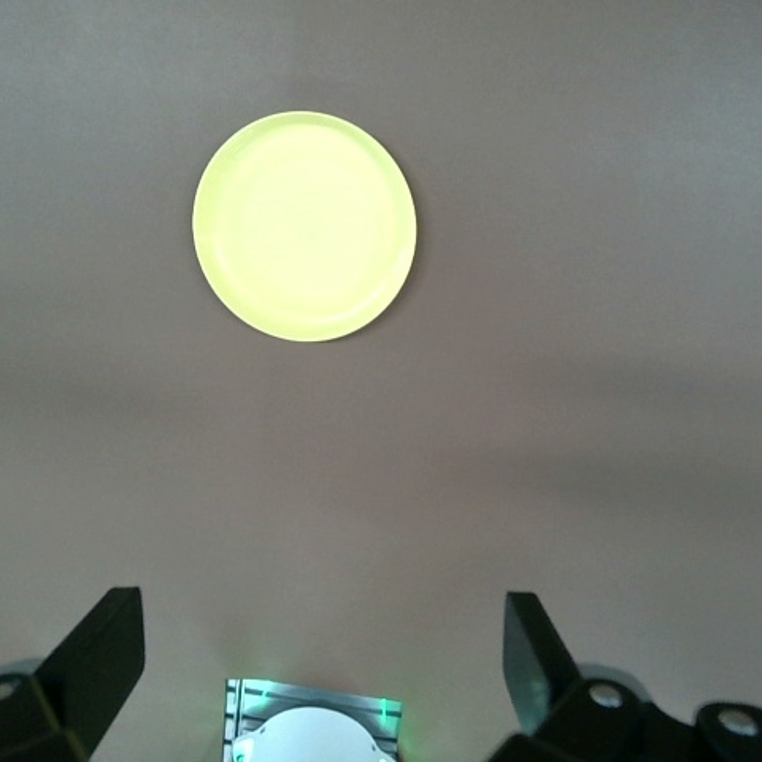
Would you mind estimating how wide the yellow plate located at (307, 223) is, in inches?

Approximately 7.3 in.

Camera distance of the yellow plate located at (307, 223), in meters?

Somewhere near 0.515 m.

